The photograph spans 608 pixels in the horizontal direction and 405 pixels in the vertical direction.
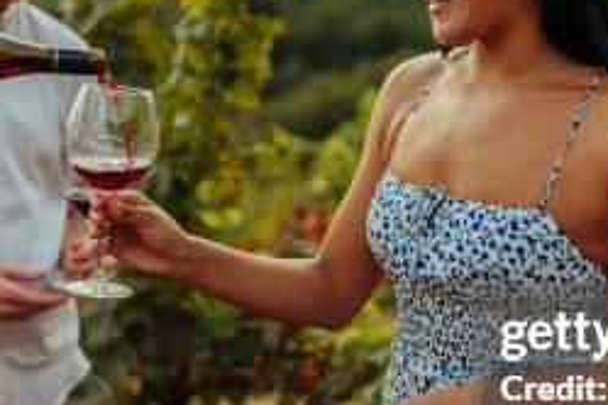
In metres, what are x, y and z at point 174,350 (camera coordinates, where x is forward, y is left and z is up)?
(4.19, 0.37, -0.43)

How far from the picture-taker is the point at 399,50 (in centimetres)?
2309

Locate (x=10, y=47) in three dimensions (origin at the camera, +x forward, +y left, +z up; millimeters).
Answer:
(2853, 576, 305)

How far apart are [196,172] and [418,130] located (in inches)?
73.8

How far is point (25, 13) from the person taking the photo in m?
3.21

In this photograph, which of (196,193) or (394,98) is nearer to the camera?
(394,98)

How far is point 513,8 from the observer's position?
2.33 meters

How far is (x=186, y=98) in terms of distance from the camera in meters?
4.14

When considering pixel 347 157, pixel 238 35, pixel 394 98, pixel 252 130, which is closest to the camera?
pixel 394 98

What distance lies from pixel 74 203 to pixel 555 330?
90 cm

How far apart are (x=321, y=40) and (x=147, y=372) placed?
19.6 meters

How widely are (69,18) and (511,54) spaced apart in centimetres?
213

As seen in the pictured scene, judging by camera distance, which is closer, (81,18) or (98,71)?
(98,71)

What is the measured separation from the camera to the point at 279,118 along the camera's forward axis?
2260 cm

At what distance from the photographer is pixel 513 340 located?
2.23 m

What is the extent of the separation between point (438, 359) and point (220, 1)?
1.99 metres

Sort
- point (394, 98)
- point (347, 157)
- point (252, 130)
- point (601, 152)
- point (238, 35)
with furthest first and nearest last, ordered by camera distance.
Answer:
1. point (347, 157)
2. point (252, 130)
3. point (238, 35)
4. point (394, 98)
5. point (601, 152)

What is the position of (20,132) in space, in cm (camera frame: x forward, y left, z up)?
(301, 59, 14)

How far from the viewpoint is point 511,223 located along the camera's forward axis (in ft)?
7.18

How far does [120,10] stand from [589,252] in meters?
2.30

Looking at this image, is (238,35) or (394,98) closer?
(394,98)

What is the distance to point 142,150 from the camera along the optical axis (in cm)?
256

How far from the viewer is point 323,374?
4067 millimetres
